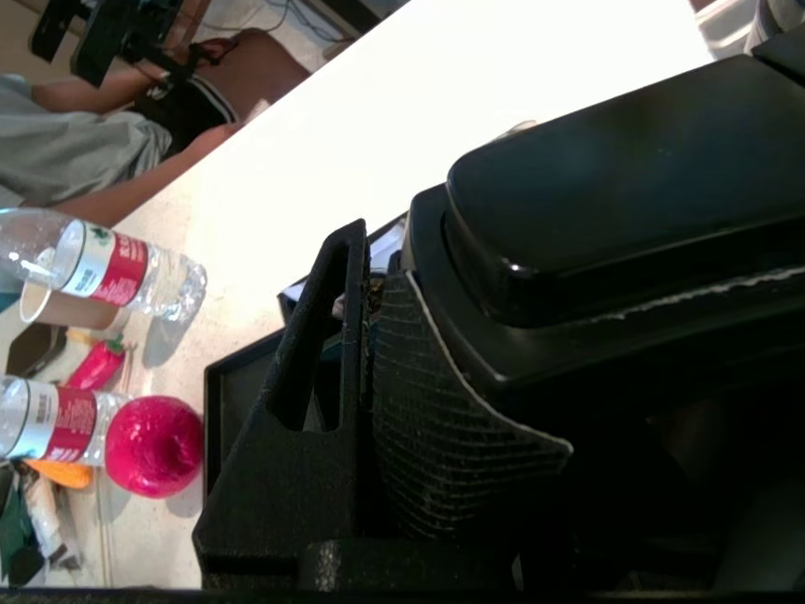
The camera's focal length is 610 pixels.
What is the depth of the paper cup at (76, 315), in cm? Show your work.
Real span ≈ 9.7 cm
Endpoints: (19, 300), (112, 325)
Span in the image = √((112 − 19)² + (325 − 300)²) = 96 px
Depth = focal length × real span ÷ span in the image = 610 × 9.7 ÷ 96 = 61.6 cm
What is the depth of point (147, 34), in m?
1.019
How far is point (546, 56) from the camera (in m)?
0.377
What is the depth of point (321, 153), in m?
0.508
